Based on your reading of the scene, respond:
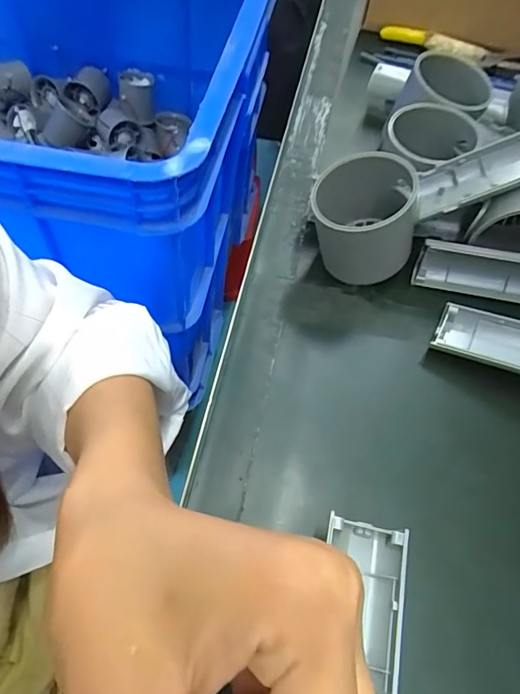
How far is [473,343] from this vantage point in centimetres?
28.7

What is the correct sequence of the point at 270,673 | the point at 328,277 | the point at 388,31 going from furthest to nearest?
the point at 388,31 > the point at 328,277 > the point at 270,673

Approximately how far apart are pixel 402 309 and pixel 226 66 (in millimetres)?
246

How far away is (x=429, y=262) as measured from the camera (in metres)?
0.302

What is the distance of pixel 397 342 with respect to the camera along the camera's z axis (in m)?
0.287

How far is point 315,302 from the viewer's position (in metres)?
0.300

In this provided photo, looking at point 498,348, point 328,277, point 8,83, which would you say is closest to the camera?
point 498,348

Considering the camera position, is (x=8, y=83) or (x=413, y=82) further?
(x=8, y=83)

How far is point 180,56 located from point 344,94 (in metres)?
0.351

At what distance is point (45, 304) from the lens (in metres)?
0.251

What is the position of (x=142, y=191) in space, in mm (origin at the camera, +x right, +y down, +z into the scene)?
(-79, -101, 322)

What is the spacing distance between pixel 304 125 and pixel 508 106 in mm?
148

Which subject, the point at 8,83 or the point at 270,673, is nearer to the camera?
the point at 270,673

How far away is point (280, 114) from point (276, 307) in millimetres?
682

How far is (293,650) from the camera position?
0.281 ft

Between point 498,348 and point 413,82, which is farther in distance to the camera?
point 413,82

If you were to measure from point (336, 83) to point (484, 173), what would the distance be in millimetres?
206

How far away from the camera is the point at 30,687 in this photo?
0.950ft

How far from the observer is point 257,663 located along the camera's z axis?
89mm

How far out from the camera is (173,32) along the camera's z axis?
643 mm

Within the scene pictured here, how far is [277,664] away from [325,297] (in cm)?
23.9

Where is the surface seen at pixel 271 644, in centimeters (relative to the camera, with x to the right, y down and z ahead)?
(0.2, 5.9, 8.7)

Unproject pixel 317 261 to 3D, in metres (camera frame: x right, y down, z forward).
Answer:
(0.037, -0.054, 0.319)
